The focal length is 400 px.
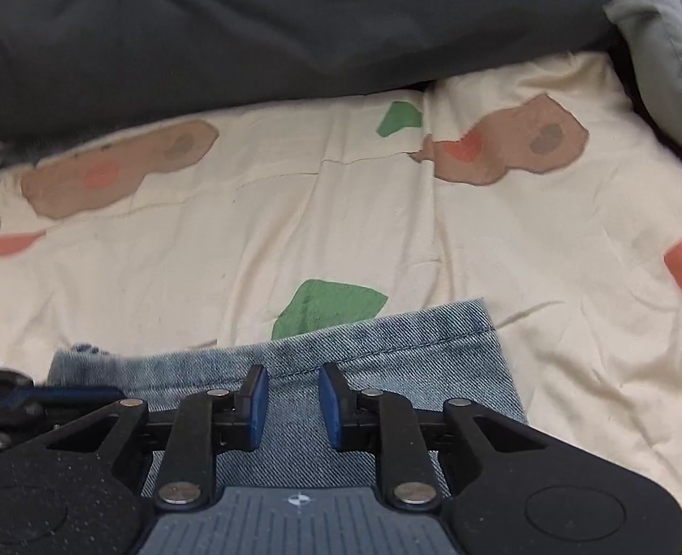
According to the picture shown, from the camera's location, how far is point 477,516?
2.10 inches

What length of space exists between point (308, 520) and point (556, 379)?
0.646 ft

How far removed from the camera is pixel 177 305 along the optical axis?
0.722 feet

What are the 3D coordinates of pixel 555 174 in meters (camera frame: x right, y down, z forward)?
(0.164, -0.078, 0.267)

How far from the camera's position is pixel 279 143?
320mm

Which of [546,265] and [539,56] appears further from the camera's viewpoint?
[539,56]

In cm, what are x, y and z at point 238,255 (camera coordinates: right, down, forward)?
(-6.4, -1.4, 24.4)

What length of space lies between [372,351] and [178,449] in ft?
0.323

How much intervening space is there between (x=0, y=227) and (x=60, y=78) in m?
0.167

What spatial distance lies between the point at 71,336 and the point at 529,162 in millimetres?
345

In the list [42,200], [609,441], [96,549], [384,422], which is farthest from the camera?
[42,200]

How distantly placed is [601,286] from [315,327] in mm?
186

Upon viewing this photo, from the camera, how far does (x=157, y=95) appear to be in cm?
34.2

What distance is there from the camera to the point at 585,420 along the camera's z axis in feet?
0.616

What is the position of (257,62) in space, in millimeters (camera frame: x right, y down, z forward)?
(-75, -203, 333)

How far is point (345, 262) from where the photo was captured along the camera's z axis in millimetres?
241

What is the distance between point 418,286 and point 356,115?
196 mm

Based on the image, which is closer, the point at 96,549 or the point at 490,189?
the point at 96,549

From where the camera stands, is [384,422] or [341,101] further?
[341,101]

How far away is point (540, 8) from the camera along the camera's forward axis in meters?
0.270

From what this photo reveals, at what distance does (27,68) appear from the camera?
0.918 ft

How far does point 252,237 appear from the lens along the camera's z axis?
254mm

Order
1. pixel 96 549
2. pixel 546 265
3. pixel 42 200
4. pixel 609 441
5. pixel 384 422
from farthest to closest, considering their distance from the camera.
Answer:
pixel 42 200 > pixel 546 265 > pixel 609 441 > pixel 384 422 > pixel 96 549
